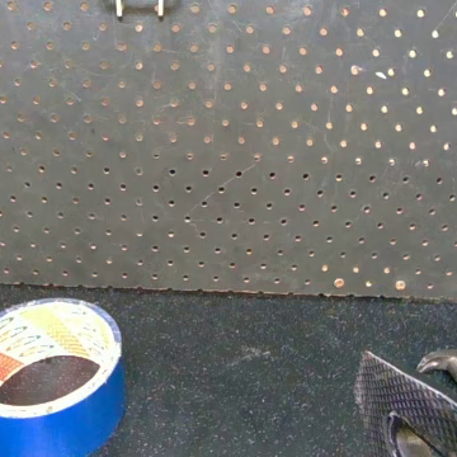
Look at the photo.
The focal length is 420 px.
For the pegboard near (284, 146) to get to the tape roll near (45, 344), it must be dragged across the image to the left.
Vertical direction of the tape roll near (45, 344) from the pegboard near (284, 146) in the frame: down
